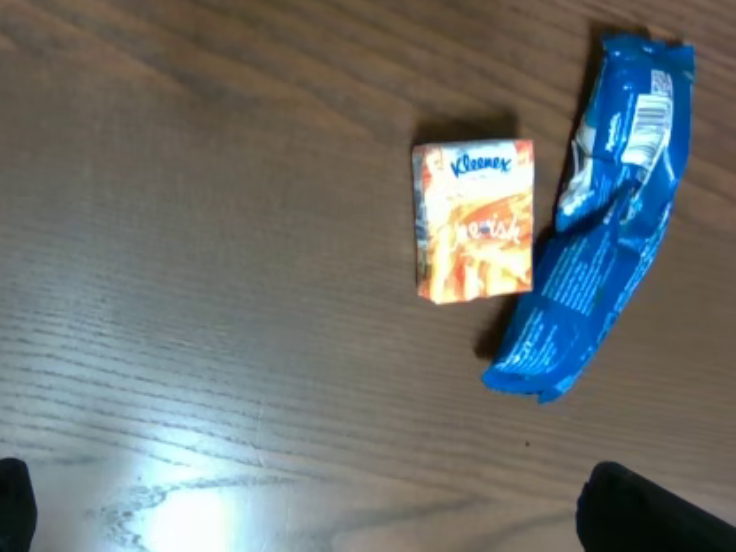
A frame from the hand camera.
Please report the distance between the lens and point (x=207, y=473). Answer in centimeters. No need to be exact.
Roughly 29 centimeters.
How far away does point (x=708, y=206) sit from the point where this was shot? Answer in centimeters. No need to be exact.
Roughly 35 centimeters.
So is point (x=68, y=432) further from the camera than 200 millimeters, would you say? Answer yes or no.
Yes.
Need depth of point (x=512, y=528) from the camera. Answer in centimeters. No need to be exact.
Roughly 36 centimeters.
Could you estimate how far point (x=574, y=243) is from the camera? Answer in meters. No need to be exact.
Roughly 0.30 meters.
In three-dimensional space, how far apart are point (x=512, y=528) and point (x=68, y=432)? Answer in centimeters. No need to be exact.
Roughly 26 centimeters.
